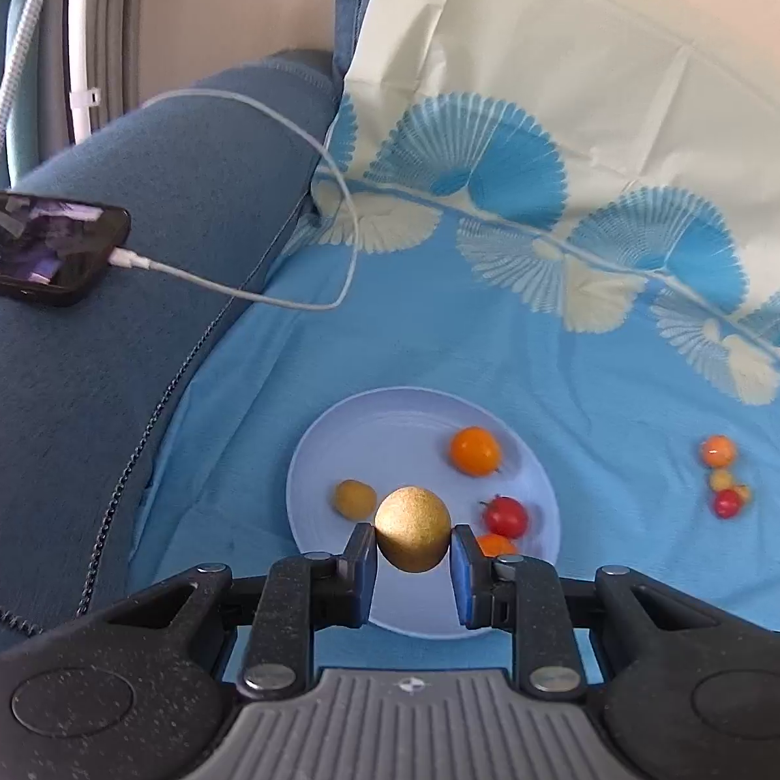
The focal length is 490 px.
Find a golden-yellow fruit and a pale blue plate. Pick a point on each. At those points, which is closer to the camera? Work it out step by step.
Golden-yellow fruit: at (413, 519), depth ≈ 13.7 cm
Pale blue plate: at (387, 439), depth ≈ 35.8 cm
Comparison: 13.7 < 35.8
Answer: golden-yellow fruit
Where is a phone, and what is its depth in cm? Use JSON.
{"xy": [25, 237], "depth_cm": 18.1}
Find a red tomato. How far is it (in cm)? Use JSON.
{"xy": [503, 516], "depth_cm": 32.7}
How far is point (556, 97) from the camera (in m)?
0.470
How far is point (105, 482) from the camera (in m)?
0.232
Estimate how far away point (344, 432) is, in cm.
34.7
